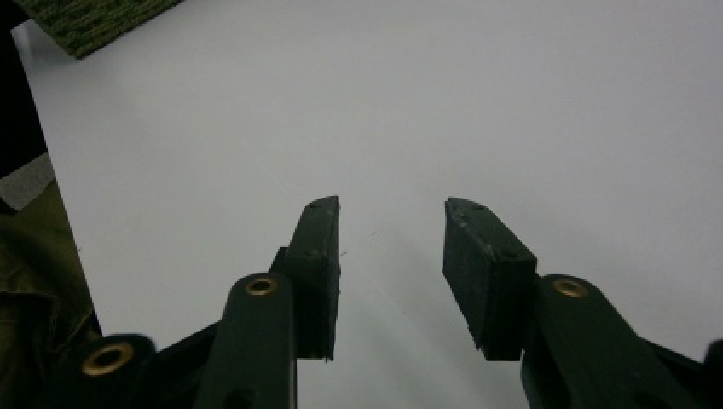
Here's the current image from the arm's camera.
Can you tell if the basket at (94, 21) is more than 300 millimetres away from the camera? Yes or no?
yes
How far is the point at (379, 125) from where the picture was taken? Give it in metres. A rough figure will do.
0.23 metres
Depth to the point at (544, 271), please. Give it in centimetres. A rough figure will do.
16 centimetres
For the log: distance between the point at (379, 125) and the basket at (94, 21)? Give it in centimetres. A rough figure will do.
36 centimetres
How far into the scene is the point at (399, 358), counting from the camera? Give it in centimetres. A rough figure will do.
15 centimetres
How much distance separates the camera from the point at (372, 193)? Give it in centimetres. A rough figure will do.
20 centimetres
